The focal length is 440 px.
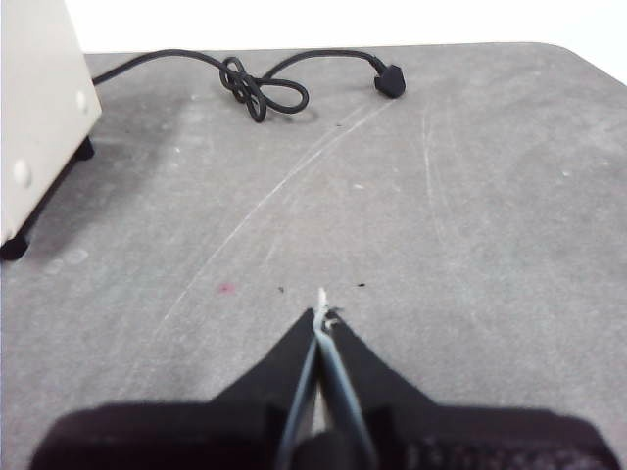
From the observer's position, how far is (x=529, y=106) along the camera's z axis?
0.51 m

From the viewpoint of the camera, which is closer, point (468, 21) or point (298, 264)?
point (298, 264)

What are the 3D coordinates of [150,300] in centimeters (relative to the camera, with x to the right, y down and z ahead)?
(-10.7, 4.2, 27.8)

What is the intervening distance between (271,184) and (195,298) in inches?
5.49

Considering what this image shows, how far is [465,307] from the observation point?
0.27 metres

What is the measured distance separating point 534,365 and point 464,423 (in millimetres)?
214

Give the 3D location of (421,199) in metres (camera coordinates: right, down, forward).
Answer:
(0.083, -0.029, 0.365)

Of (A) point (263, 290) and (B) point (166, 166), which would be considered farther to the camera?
(B) point (166, 166)

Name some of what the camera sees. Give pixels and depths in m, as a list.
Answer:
- plug (388, 79): 0.527 m

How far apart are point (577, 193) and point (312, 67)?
39.2cm

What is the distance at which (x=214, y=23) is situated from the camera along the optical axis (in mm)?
670

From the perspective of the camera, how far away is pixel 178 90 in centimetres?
55.4

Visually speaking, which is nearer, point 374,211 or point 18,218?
point 18,218

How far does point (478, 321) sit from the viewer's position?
26.4 centimetres

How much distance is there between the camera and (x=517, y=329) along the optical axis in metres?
0.26

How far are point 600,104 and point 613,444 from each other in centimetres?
43.7

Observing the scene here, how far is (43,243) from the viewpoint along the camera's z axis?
0.32 metres

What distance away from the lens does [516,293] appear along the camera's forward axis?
28.1cm
